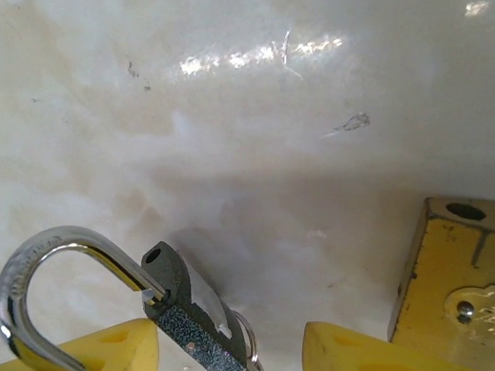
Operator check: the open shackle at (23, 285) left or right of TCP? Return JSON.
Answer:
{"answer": "left"}
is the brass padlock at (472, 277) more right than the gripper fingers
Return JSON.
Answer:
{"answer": true}
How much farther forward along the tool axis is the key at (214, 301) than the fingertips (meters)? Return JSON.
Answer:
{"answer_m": 0.014}
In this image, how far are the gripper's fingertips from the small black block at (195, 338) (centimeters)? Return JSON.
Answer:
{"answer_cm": 0.9}
